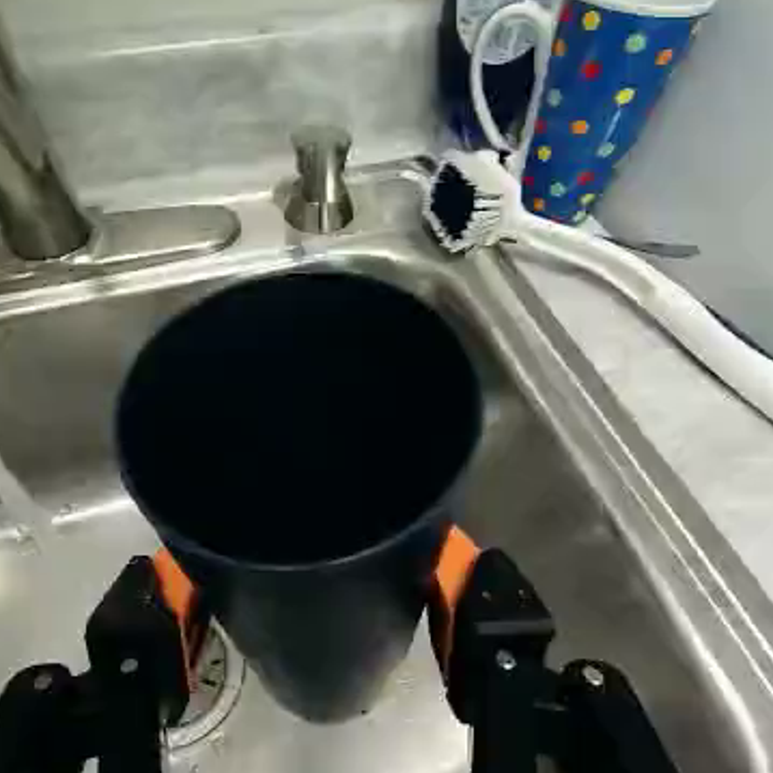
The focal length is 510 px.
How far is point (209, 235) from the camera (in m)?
0.372
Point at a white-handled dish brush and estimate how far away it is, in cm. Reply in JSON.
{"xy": [472, 207], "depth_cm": 33.4}
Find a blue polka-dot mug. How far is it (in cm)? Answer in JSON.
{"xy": [625, 24], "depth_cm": 27.1}
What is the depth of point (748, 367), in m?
0.294
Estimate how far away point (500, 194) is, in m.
0.334
